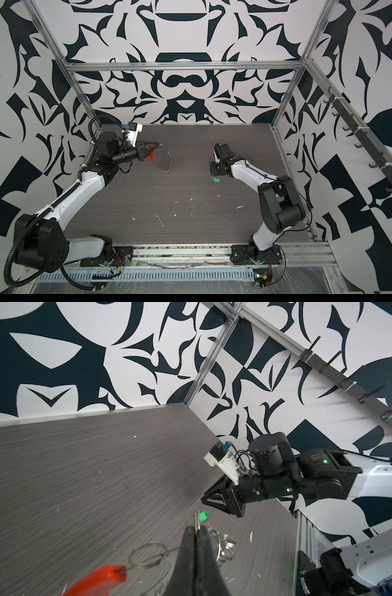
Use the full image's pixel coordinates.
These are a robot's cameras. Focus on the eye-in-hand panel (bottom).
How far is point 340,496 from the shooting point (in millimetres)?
293

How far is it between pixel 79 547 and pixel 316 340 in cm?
80.3

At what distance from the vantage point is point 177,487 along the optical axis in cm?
47.7

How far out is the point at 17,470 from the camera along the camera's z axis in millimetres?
307

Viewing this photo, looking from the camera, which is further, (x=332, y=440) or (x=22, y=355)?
(x=332, y=440)

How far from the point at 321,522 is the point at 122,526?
80.0 cm

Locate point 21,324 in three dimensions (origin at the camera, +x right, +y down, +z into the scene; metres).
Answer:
(-0.318, -0.211, 0.287)

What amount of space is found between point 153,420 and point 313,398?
60.7 centimetres

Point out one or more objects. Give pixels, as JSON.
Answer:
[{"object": "larger wire ring", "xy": [147, 555]}]

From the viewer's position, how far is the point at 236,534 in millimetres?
483

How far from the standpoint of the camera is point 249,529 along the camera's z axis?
20.63 inches

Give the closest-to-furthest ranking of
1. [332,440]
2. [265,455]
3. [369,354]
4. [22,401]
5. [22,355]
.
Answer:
[265,455] → [22,355] → [22,401] → [369,354] → [332,440]

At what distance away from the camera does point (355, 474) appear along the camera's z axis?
273 millimetres

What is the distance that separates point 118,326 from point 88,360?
0.366 feet

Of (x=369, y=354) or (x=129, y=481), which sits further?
(x=369, y=354)

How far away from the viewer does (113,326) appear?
396 millimetres

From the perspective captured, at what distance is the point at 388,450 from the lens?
1.794 ft

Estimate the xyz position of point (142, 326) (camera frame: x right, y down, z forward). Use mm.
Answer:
(-151, -323, 447)
